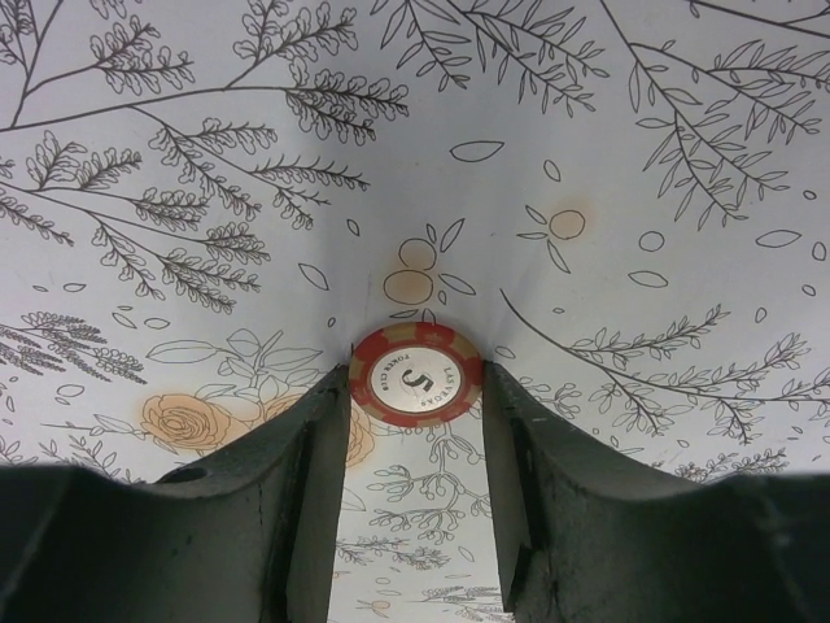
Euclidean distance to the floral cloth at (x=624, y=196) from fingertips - 2.9 inches.
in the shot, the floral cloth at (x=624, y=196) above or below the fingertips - Above.
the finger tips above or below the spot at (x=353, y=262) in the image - Below.
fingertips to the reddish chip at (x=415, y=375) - 0.2 inches.
